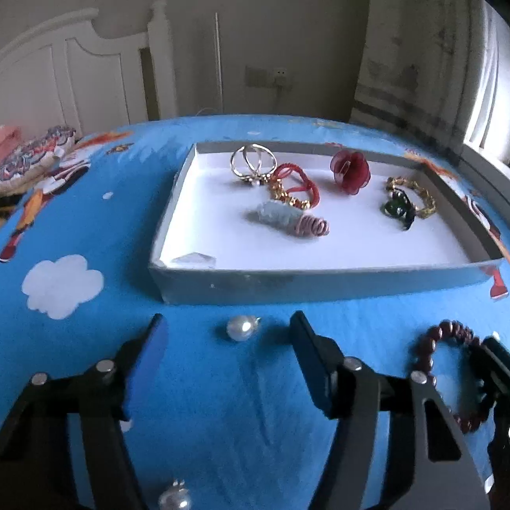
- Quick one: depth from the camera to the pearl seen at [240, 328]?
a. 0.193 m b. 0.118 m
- b. 0.118 m
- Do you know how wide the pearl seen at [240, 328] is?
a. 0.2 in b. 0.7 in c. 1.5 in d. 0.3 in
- b. 0.7 in
